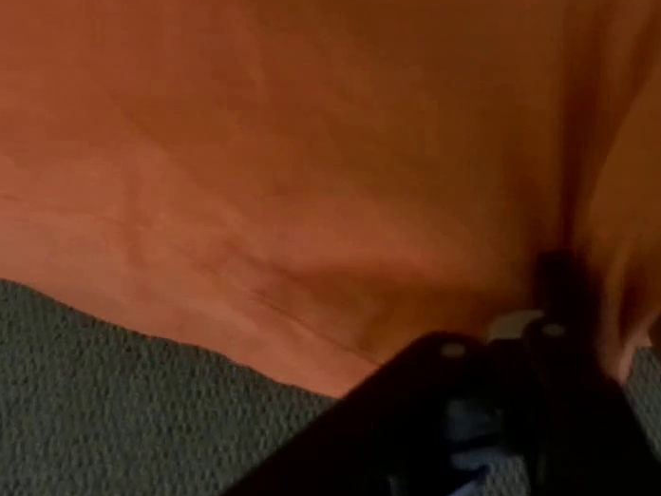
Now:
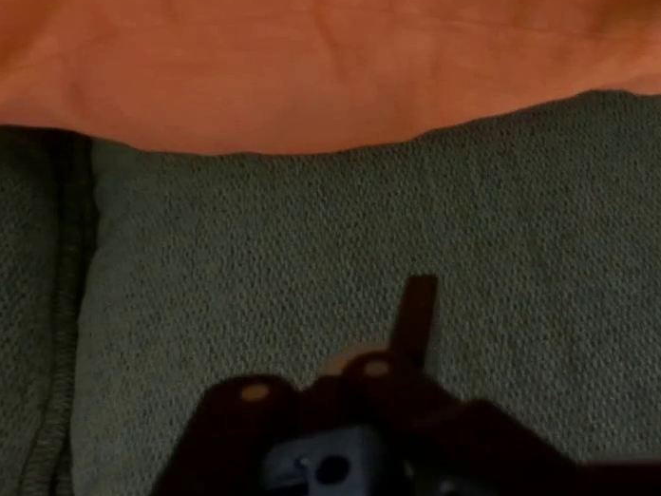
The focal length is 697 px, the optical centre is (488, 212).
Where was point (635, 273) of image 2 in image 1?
hidden
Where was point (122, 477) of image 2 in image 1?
out of view
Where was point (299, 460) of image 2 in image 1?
on the gripper
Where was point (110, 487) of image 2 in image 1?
out of view
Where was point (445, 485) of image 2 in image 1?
on the gripper
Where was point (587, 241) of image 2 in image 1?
hidden
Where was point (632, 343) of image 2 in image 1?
out of view
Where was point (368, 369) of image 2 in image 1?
on the gripper
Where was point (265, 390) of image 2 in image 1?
on the gripper
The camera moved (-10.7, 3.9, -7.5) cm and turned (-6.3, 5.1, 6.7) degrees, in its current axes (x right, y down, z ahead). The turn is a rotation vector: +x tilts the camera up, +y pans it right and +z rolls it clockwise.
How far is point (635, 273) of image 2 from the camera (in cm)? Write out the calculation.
Match in image 1: hidden, so can't triangulate
Depth ≈ 29.3 cm
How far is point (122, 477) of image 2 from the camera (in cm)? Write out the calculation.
Match in image 1: out of view, so can't triangulate
Depth ≈ 26.0 cm
